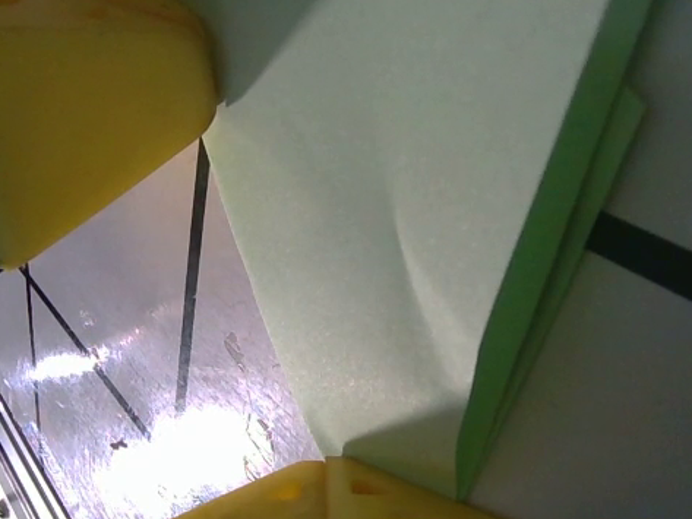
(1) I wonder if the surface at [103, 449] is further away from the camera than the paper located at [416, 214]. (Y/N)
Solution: Y
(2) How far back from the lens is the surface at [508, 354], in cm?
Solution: 6.5 cm
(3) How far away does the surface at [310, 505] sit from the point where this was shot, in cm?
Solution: 7.3 cm
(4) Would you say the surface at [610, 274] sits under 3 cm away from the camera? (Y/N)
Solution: N
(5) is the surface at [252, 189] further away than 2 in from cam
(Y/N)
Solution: Y
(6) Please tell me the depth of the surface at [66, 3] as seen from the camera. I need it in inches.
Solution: 2.9 in
